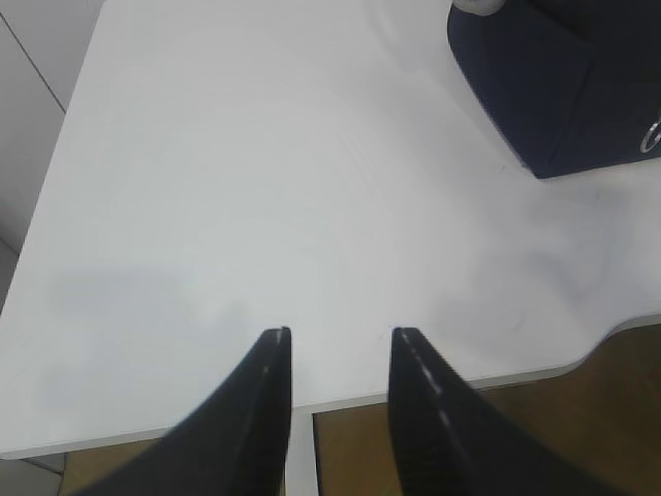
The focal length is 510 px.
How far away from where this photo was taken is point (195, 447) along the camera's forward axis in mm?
70

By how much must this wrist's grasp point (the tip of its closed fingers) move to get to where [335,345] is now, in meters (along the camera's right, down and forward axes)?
(0.000, 0.031, 0.174)

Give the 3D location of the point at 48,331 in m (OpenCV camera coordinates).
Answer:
(-0.176, 0.062, 0.319)

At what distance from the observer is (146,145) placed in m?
0.414

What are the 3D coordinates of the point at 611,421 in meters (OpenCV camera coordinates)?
(0.470, 0.317, 0.857)

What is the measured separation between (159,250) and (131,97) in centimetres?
17.9

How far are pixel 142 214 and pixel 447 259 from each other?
0.218 metres

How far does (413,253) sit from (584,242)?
10.6 cm

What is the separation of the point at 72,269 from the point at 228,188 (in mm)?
118

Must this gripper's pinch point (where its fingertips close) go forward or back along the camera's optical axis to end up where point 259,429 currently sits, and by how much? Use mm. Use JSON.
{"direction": "back", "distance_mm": 41}

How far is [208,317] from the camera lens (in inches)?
12.34

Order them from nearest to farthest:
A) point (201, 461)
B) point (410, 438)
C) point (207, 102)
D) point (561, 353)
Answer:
point (201, 461) → point (410, 438) → point (561, 353) → point (207, 102)

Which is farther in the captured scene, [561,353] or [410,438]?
[561,353]

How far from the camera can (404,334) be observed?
0.113 metres

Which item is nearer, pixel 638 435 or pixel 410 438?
pixel 410 438

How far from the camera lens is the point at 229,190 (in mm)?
375

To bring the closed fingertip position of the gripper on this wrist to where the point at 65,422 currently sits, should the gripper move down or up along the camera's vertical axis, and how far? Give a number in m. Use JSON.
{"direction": "down", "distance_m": 0.070}

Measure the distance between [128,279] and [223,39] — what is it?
270 mm

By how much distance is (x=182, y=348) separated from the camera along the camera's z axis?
30.2 centimetres

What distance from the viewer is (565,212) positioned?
337 millimetres

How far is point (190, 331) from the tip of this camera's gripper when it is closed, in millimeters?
210

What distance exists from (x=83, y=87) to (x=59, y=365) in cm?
27.7

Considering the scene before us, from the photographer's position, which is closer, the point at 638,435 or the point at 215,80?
the point at 215,80

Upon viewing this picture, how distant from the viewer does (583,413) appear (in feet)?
2.852

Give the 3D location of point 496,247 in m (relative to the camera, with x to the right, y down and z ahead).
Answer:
(0.106, 0.010, 0.325)

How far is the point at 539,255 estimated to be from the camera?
0.319m

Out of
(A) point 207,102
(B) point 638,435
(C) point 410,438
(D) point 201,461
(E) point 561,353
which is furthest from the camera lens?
(B) point 638,435
